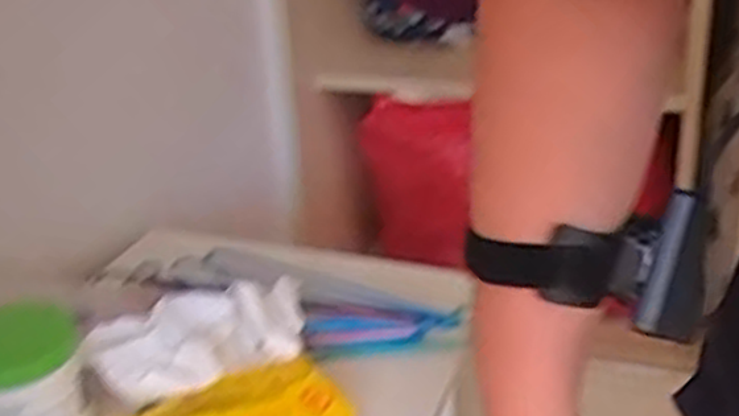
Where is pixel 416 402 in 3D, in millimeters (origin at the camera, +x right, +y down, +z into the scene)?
(36, 148, 738)

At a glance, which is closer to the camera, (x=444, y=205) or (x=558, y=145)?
(x=558, y=145)

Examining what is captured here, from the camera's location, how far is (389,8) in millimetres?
1327

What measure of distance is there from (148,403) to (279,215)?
591 millimetres

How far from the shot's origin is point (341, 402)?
0.669 meters

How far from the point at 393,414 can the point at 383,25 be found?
2.606ft

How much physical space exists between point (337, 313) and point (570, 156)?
1.372 feet

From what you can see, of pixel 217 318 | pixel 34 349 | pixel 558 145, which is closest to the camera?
pixel 558 145

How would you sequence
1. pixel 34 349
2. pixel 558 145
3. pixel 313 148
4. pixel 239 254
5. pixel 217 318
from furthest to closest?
1. pixel 313 148
2. pixel 239 254
3. pixel 217 318
4. pixel 34 349
5. pixel 558 145

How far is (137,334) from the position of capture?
0.707 metres

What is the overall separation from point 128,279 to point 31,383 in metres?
0.270

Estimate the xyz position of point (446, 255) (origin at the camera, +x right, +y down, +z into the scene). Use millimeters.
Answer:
(107, 66, 1339)

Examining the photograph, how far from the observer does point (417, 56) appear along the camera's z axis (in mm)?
1319

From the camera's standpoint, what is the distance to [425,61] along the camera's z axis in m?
1.302

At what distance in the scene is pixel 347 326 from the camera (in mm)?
798

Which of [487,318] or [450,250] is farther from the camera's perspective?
[450,250]

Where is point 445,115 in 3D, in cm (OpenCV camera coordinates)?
(10.3, -12.6, 131.0)

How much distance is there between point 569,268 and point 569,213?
2.5 cm

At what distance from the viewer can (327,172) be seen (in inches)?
51.41

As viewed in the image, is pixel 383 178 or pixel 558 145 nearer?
pixel 558 145

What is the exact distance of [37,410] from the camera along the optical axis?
24.91 inches

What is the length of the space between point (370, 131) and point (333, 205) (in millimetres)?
122

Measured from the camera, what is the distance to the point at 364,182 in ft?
4.486
